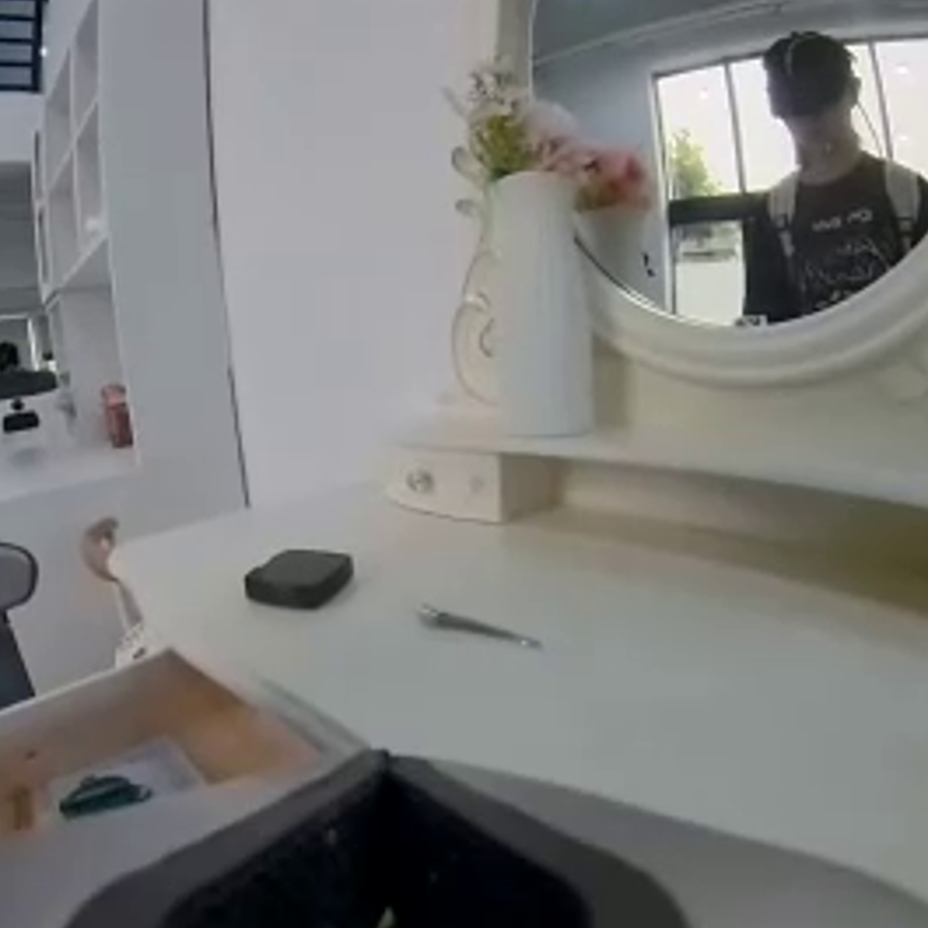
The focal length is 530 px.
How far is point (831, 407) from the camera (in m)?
0.365
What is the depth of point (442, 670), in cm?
29.5
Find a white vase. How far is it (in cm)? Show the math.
Pixel: (541, 341)
Opposite edges: (494, 305), (585, 303)
Apparent span = sqrt((585 - 494)^2 + (305 - 303)^2) = 91 px
Actual span ≈ 8.4 cm
Depth = focal length * actual span / apparent span = 530 * 8.4 / 91 = 48.9 cm
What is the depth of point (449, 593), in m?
0.388
